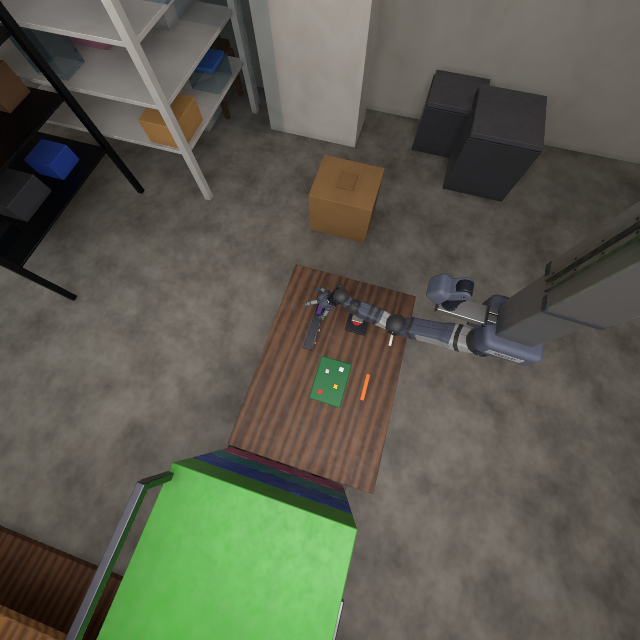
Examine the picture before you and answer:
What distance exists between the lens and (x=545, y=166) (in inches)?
111.31

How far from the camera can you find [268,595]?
3.311ft

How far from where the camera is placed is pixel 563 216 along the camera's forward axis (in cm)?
263.0

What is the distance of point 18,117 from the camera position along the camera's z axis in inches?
73.85

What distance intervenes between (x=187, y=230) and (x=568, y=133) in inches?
145.63

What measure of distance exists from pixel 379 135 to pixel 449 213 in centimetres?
113.5

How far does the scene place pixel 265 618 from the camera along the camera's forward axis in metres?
0.988

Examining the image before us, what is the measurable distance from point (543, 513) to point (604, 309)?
2012 mm

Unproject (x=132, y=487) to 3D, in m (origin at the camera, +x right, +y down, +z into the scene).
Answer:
(-1.249, 1.115, 1.933)

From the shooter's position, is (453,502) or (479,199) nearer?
(453,502)

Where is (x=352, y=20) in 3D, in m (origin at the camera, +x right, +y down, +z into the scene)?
(0.227, -2.094, 2.030)

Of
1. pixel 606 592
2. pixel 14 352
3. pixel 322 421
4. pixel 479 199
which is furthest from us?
pixel 479 199

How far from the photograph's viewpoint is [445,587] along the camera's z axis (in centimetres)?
174.2

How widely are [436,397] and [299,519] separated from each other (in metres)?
1.393

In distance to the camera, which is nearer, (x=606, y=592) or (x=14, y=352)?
(x=606, y=592)

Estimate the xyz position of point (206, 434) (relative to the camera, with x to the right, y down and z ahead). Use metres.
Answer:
(-0.797, 0.804, 2.039)

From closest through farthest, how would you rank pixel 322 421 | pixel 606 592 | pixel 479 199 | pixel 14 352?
pixel 322 421 < pixel 606 592 < pixel 14 352 < pixel 479 199

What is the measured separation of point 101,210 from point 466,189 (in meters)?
3.384

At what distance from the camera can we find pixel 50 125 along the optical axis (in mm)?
3069

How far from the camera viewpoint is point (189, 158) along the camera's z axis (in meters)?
2.285

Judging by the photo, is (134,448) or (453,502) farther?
(134,448)

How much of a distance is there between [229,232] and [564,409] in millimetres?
2976

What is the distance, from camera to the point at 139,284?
7.990ft
